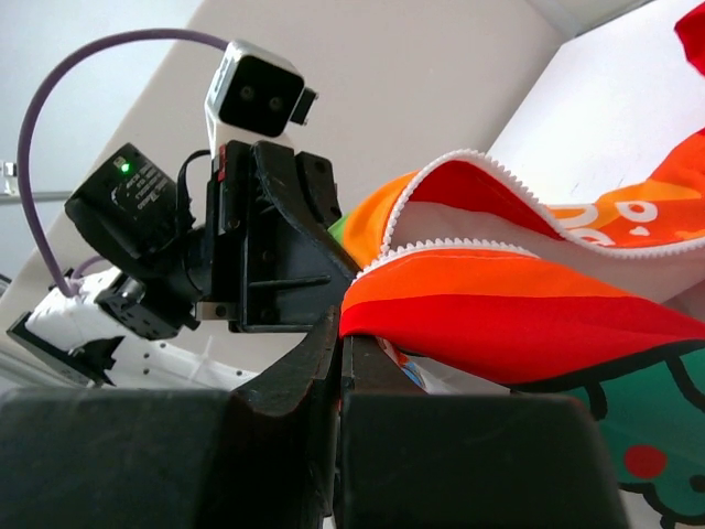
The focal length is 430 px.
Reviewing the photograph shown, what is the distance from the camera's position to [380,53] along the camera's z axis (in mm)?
776

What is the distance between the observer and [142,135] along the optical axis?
2.307 ft

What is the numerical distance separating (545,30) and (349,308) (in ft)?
3.005

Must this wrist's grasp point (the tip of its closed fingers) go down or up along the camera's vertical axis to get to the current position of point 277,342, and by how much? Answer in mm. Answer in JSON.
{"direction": "down", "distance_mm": 133}

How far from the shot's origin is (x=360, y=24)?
76.0 centimetres

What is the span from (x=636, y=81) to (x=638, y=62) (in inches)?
1.69

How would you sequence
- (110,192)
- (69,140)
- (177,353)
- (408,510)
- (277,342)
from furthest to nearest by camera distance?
(69,140)
(277,342)
(177,353)
(110,192)
(408,510)

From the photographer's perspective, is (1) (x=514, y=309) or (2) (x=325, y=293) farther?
(2) (x=325, y=293)

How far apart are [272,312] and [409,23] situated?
73.0cm

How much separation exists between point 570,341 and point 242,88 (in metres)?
0.209

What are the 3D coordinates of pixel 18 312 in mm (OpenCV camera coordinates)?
(-525, 78, 652)

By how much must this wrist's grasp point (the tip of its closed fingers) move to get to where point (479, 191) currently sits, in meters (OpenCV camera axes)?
(0.057, -0.049, 0.038)

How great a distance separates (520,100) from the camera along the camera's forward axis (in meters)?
0.842

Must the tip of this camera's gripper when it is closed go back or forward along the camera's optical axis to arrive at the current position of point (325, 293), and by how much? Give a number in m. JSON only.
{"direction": "forward", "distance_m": 0.045}

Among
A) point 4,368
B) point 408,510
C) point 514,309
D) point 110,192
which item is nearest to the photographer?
point 408,510

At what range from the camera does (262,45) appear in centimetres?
73.5

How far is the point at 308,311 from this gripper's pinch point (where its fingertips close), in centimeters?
5.7

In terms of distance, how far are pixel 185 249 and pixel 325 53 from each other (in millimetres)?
592

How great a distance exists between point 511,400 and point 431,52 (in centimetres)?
86.5

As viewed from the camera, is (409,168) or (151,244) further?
(409,168)

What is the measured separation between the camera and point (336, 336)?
0.372 feet

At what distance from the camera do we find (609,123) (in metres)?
0.533

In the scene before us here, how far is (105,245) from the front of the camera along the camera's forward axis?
0.915ft

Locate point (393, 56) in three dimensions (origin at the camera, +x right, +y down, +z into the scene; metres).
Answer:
(0.057, -0.371, 0.781)

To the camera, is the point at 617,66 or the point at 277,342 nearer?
the point at 617,66

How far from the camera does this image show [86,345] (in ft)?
1.576

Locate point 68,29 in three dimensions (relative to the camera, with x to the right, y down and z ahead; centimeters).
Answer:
(-94.7, -74.9, 137.9)
